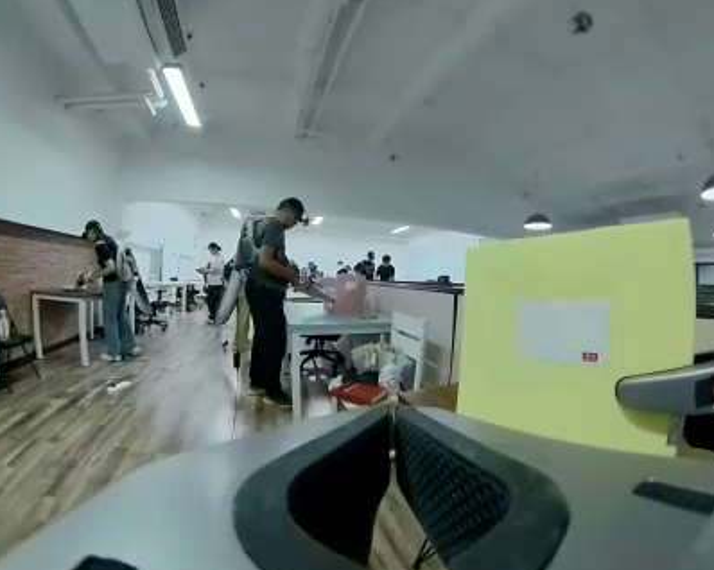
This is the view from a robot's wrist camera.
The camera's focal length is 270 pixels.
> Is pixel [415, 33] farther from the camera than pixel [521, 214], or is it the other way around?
pixel [521, 214]
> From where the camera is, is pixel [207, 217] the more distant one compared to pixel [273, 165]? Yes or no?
yes
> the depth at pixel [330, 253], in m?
5.38m
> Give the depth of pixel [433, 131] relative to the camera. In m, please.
3.53m
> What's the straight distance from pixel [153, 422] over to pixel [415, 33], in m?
3.95m
